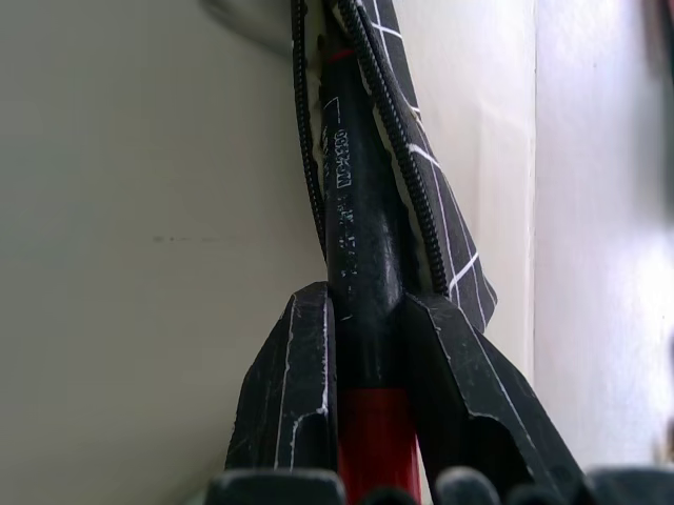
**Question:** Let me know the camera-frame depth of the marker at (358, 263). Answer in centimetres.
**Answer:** The depth is 9.5 centimetres.

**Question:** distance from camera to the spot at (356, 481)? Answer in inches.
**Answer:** About 3.0 inches from the camera.

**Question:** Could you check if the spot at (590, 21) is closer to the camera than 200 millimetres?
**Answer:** no

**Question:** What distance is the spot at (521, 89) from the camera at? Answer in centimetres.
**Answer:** About 28.6 centimetres.

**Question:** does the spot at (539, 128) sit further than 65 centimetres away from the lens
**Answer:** no

